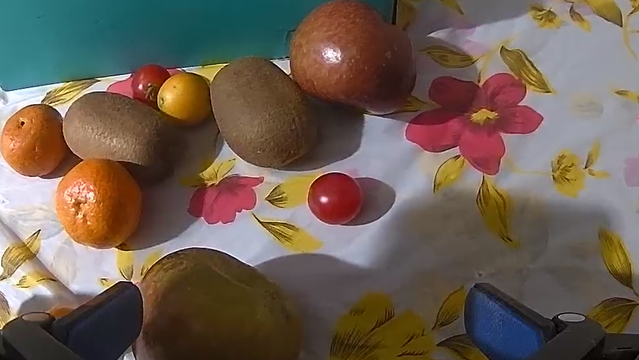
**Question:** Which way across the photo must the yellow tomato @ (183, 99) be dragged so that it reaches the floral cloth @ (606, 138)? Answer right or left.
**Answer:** right

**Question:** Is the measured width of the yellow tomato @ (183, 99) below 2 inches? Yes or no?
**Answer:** yes

